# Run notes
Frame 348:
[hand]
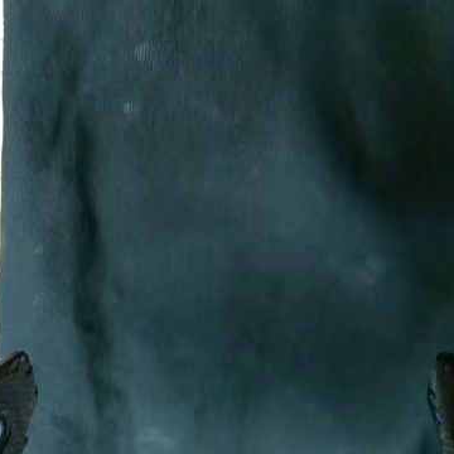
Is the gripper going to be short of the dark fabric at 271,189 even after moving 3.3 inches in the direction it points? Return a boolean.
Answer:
false
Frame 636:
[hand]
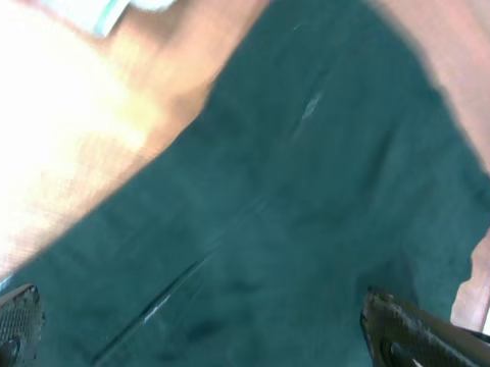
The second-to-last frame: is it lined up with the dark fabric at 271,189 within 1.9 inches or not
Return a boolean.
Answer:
true
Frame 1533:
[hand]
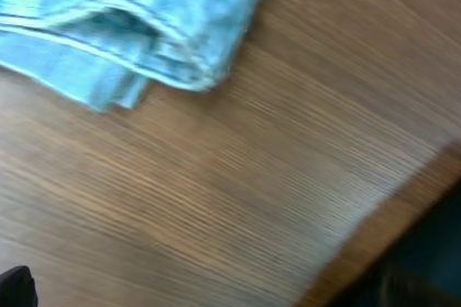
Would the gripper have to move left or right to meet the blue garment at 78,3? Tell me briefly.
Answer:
Left for the blue garment at 78,3.
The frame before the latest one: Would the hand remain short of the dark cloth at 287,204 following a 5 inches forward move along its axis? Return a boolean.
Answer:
true
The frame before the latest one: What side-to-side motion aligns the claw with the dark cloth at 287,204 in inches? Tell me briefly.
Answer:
Best guess: 3.3 inches right.
